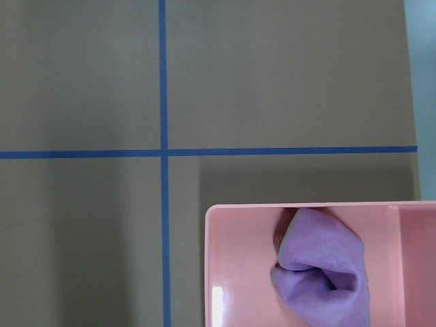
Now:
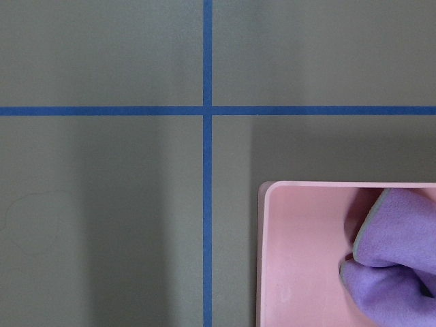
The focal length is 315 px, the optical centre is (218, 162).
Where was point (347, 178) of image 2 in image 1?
[273, 202]
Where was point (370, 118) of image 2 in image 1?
[288, 157]
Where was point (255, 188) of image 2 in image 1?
[203, 213]
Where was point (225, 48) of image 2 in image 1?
[177, 105]
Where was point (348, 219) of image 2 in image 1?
[275, 235]
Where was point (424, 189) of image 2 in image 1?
[327, 208]
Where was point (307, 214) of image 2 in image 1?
[244, 232]
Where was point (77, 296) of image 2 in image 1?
[53, 312]
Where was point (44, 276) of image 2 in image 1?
[23, 296]
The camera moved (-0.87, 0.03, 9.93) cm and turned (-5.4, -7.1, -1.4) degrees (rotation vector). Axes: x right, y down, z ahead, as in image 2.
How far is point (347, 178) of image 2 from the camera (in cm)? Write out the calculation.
Match in image 1: (273, 202)
Lens distortion: small
With the camera's turn undone = (273, 202) rotated by (5.4, 7.1, 1.4) degrees = (313, 175)
Parallax in x = 313 - 347 = -34 px
Pixels from centre = 313 - 218 = 95 px
Depth = (focal length * move right - pixels from centre * move ahead) / parallax = (315 * (-0.87) - 95 * 9.93) / (-34) = (-274.05 - 943.35) / (-34) = -1217.4 / (-34) = 35.8 cm
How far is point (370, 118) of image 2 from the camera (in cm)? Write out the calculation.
Match in image 1: (288, 157)
Lens distortion: small
With the camera's turn undone = (288, 157) rotated by (5.4, 7.1, 1.4) degrees = (331, 129)
Parallax in x = 331 - 370 = -39 px
Pixels from centre = 331 - 218 = 113 px
Depth = (focal length * move right - pixels from centre * move ahead) / parallax = (315 * (-0.87) - 113 * 9.93) / (-39) = (-274.05 - 1122.09) / (-39) = -1396.14 / (-39) = 35.8 cm
